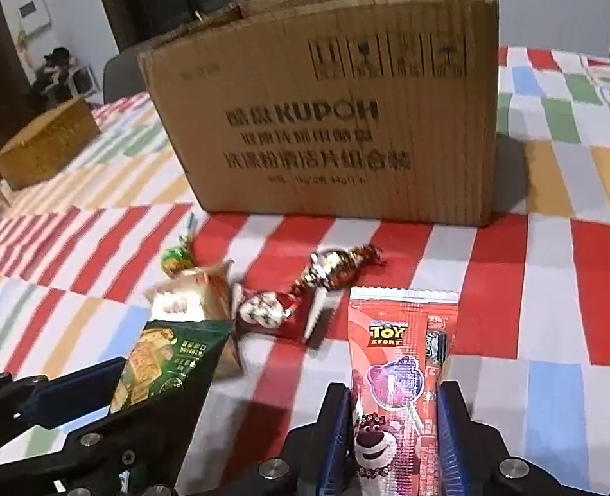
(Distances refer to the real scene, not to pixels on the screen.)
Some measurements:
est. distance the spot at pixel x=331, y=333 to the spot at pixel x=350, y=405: 107 millimetres
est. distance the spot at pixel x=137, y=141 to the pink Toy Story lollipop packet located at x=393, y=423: 601 millimetres
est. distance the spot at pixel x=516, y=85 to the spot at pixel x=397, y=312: 411 millimetres
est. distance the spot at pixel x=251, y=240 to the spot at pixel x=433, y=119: 161 millimetres
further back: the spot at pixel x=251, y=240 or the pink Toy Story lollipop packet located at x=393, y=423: the spot at pixel x=251, y=240
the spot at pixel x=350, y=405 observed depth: 111 millimetres
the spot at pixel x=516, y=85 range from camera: 402 millimetres
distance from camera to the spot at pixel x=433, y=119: 199 millimetres
